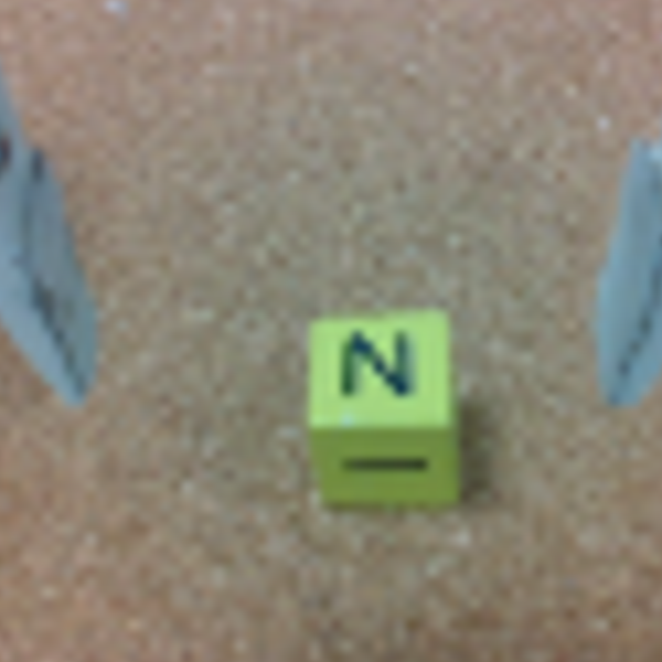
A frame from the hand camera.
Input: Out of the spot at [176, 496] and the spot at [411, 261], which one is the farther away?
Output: the spot at [411, 261]
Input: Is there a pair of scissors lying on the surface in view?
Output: No, there is no pair of scissors on the surface.
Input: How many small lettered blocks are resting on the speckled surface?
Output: There is one lettered block on the surface.
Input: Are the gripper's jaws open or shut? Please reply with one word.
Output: Open
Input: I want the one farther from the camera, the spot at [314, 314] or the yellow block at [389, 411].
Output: the spot at [314, 314]
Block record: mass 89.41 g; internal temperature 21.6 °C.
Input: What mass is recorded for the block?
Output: 89.41 g
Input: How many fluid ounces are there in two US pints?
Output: There are 32 US fluid ounces in two US pints.
